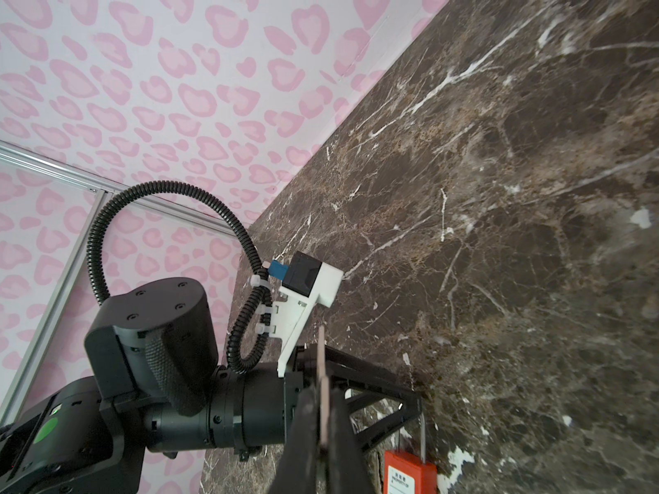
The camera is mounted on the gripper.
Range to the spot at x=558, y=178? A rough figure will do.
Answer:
The depth is 0.21 m.
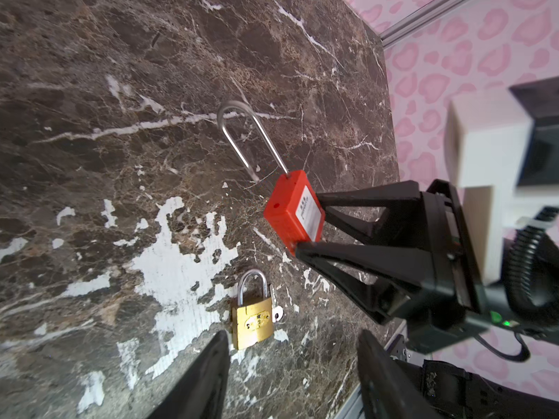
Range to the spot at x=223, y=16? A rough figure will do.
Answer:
The depth is 0.28 m.
